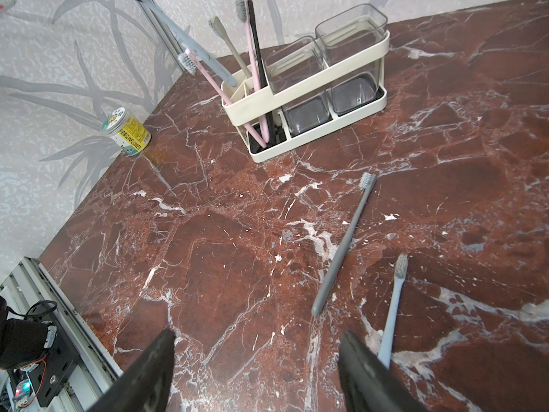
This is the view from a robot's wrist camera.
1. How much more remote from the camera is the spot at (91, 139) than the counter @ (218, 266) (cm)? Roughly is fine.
approx. 29 centimeters
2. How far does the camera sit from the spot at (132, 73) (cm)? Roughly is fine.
approx. 68 centimeters
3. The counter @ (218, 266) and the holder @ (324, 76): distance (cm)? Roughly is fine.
approx. 29 centimeters
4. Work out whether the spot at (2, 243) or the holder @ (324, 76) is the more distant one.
the spot at (2, 243)
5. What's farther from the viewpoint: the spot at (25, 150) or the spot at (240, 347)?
the spot at (25, 150)
